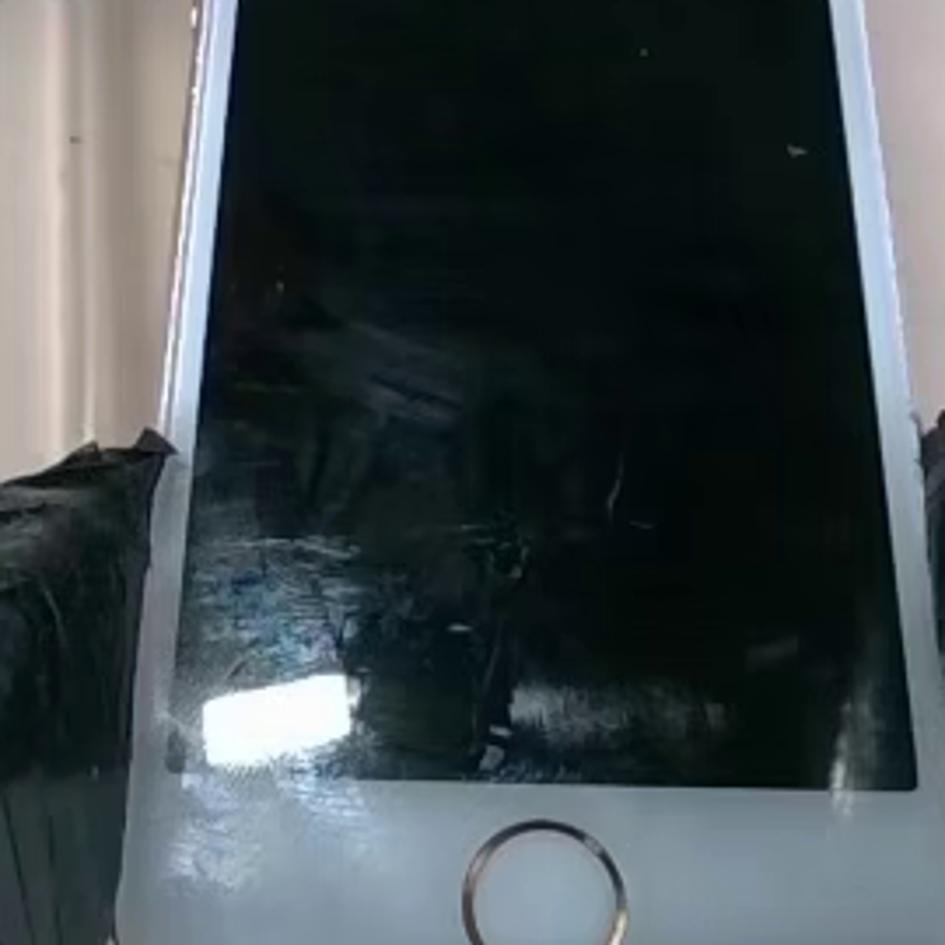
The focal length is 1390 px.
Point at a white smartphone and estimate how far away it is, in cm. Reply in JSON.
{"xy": [540, 743], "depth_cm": 9.3}
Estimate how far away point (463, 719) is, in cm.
9.3
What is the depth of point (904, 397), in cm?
10.3
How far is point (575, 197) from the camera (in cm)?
11.0
